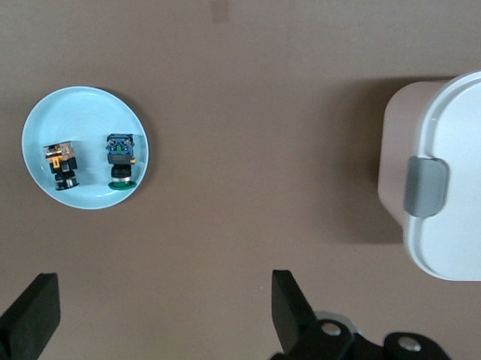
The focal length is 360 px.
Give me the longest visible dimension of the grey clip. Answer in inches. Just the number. 2.6
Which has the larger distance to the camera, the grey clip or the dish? dish
